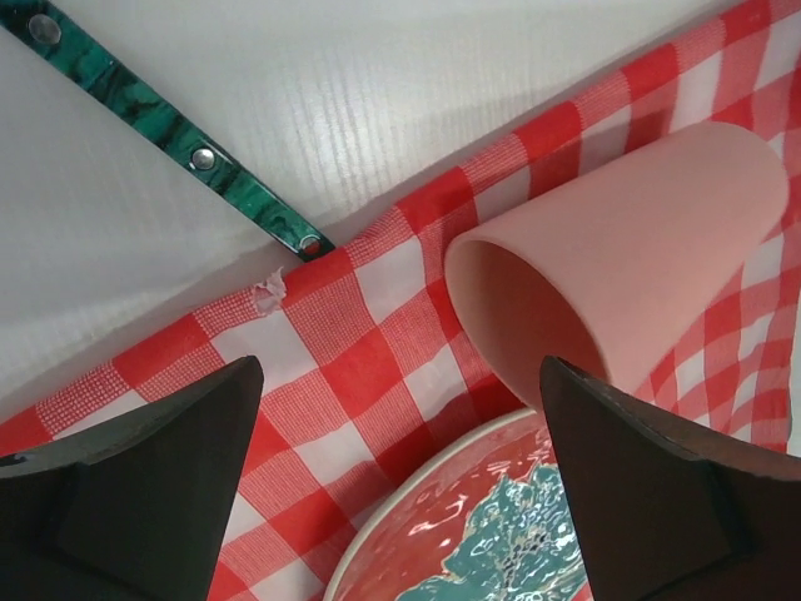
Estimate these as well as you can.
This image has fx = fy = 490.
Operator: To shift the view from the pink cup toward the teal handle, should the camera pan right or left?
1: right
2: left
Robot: 2: left
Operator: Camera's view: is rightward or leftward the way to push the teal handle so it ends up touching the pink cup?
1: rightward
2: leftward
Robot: 1: rightward
